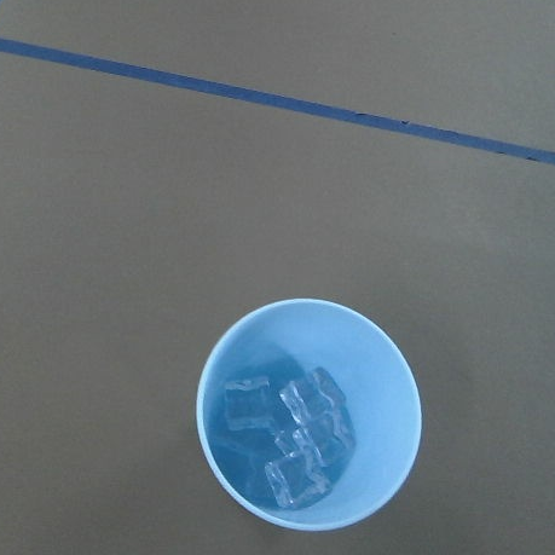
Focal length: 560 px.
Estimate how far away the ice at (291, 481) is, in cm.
23.5
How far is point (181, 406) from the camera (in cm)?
26.2
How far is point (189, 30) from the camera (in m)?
0.359
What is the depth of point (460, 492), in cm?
26.8
